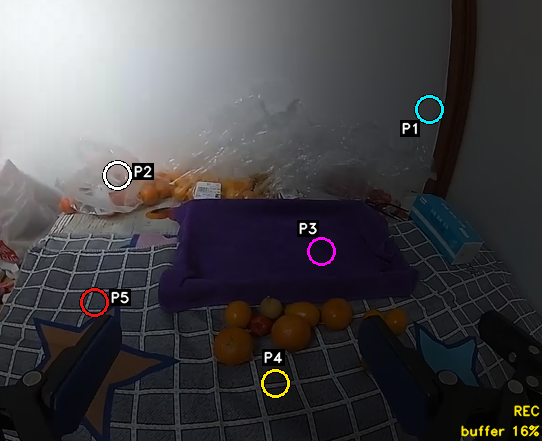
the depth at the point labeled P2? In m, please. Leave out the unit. 0.411
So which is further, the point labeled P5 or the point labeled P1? point labeled P1
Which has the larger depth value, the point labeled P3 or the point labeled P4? point labeled P3
